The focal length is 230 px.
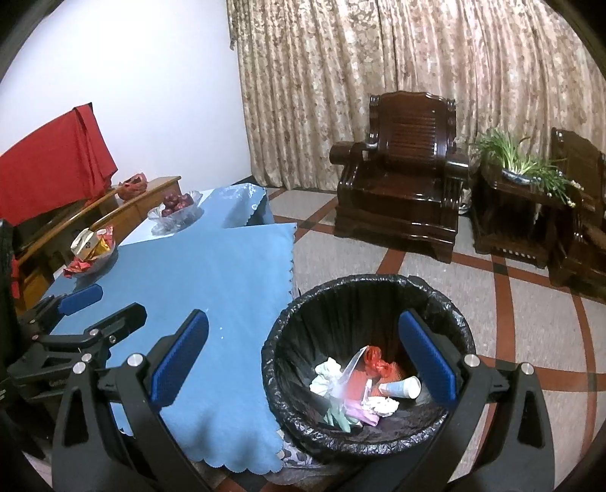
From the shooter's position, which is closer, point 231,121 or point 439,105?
point 439,105

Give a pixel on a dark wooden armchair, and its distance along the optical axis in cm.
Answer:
(402, 193), 124.3 cm

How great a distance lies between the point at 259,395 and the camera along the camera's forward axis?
0.988 ft

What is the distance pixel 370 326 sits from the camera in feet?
1.562

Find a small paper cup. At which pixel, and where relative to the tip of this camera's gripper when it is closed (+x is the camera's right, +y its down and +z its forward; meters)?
(402, 388), offset (0.206, 0.262, 0.266)

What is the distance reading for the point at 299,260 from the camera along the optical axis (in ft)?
4.687

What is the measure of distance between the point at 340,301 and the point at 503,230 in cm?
142.8

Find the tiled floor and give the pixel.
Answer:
[530,314]

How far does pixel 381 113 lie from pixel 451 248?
45.61 inches

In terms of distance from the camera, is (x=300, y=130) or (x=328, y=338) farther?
(x=300, y=130)

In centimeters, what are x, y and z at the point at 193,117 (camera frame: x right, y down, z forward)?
(-110.9, -131.0, 187.1)

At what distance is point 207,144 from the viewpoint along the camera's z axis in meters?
2.122

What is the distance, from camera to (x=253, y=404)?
0.945ft

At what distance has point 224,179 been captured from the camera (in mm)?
2442

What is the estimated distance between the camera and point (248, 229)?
2.403ft

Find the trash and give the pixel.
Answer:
(364, 382)

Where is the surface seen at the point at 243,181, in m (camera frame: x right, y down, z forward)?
(-0.746, -0.810, 2.700)

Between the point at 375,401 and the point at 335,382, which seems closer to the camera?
the point at 375,401

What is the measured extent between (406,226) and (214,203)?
105.7 cm

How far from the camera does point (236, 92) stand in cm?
219.6

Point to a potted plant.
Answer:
[530,167]

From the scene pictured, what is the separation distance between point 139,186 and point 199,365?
1552 millimetres
